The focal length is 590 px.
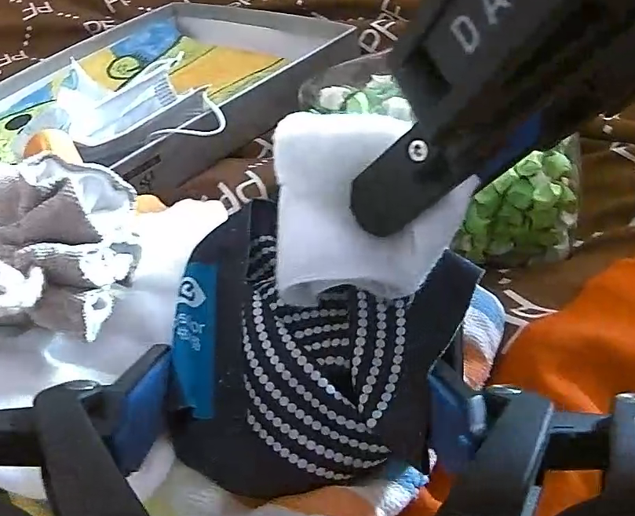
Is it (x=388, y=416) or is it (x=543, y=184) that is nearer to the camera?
(x=388, y=416)

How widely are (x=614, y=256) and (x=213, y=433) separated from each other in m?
0.180

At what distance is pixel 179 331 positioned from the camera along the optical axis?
0.453 ft

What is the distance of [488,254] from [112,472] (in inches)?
7.93

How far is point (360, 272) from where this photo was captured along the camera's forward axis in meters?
0.142

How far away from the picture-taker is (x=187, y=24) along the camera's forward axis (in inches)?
20.64

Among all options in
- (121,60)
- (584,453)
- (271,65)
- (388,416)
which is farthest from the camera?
(121,60)

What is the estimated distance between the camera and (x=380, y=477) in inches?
5.44

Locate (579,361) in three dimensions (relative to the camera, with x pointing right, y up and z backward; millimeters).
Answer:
(86, -35, -178)

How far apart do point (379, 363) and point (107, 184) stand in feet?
0.274

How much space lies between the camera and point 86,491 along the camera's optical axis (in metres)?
0.068

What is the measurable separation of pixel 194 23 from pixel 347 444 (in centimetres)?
48.5

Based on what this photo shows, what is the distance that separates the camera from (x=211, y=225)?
0.192 meters

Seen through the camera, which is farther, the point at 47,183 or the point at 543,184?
the point at 543,184

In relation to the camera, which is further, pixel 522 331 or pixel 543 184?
pixel 543 184

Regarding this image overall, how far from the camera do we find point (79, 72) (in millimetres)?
346

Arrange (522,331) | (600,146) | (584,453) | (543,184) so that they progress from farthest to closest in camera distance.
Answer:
1. (600,146)
2. (543,184)
3. (522,331)
4. (584,453)

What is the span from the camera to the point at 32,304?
130 mm

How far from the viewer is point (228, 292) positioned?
5.59 inches

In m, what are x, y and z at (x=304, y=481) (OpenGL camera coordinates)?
(-0.003, -0.054, -0.135)

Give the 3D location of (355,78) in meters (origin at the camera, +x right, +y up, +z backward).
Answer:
(0.020, 0.090, -0.288)

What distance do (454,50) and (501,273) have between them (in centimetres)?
17.6

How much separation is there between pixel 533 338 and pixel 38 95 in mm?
457
